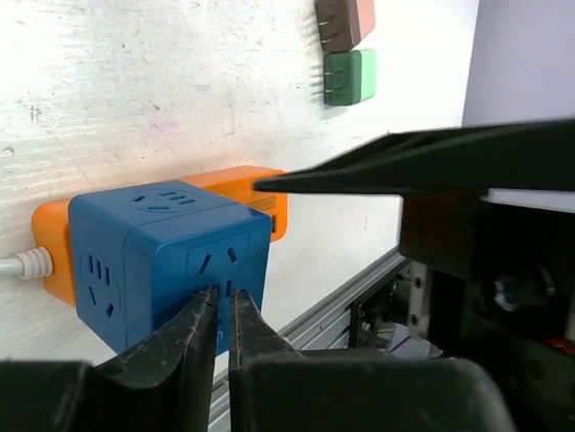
[request] How wide is the green plug located at (350, 78), so I know how far to open the claw? Use centimetres.
[reply] ~5 centimeters
[request] what depth is the cube located at (162, 258) at
Use centimetres.
[reply] ~13 centimeters
[request] Estimate the real-world distance between the cube located at (162, 258) and the red plug located at (344, 22). Use centimetres.
[reply] ~26 centimeters
